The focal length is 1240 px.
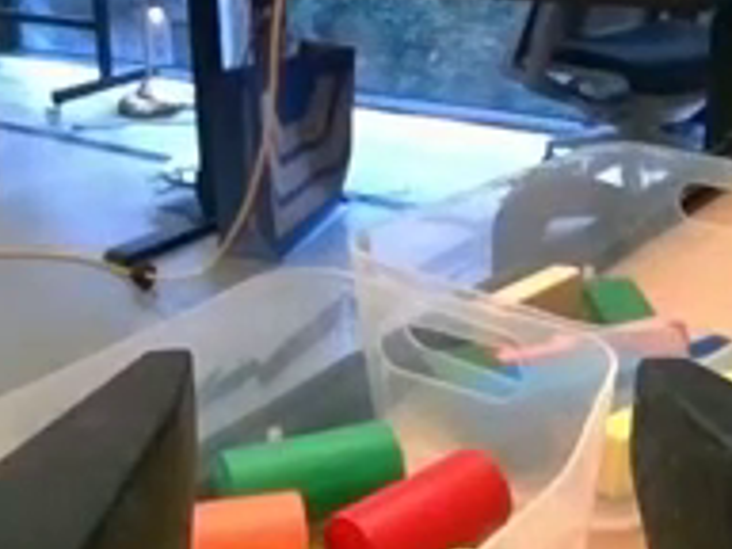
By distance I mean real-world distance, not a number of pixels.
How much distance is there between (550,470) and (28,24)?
4.58m

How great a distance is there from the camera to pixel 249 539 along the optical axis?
0.38 metres

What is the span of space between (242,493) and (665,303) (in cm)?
28.9

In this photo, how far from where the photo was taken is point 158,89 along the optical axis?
439.9cm

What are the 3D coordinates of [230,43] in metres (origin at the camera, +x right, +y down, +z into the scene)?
(-0.348, -0.587, 3.095)

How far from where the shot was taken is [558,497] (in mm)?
371

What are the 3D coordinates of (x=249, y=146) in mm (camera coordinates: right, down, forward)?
(-299, -324, 3093)

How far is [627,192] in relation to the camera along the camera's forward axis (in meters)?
0.69

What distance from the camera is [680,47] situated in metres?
2.43

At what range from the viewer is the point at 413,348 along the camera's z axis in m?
0.43

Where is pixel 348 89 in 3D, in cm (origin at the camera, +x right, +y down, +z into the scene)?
(-5.2, -49.5, 327.9)

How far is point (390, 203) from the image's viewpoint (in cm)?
328.0

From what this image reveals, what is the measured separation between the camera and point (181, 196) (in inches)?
136.28

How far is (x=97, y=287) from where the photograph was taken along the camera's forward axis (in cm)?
288.7
